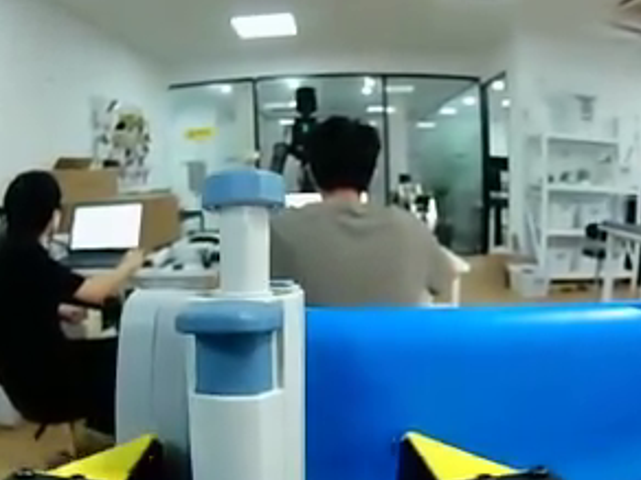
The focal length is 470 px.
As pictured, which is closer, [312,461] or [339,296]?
[312,461]

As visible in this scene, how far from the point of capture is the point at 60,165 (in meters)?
3.052

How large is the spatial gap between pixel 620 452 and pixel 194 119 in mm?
5961

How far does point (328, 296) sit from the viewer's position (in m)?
1.062

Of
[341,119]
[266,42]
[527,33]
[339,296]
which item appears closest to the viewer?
[339,296]

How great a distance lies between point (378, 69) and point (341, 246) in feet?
16.035

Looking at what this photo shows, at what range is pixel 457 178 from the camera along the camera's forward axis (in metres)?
5.596

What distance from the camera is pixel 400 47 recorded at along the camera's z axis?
16.848ft

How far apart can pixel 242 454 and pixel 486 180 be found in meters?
5.836

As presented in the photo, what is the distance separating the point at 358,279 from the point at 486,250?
195.54 inches

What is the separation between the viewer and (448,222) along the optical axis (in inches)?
223.26

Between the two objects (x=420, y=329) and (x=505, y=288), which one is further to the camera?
(x=505, y=288)

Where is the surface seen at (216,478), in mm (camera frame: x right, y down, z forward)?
(-20, 46, 80)

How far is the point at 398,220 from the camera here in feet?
3.744

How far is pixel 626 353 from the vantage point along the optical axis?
0.109 metres

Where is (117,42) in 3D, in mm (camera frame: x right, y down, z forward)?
(-1960, -2000, 4024)

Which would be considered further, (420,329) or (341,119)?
(341,119)

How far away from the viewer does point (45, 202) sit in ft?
4.239

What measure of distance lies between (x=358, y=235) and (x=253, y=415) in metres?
1.019

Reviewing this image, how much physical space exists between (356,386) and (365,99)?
570.9cm

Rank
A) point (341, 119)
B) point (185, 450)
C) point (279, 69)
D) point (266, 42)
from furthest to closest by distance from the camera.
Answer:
point (279, 69) → point (266, 42) → point (341, 119) → point (185, 450)

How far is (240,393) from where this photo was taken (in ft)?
0.267

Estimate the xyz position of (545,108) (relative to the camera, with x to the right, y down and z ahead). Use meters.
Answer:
(2.201, -1.295, 4.053)
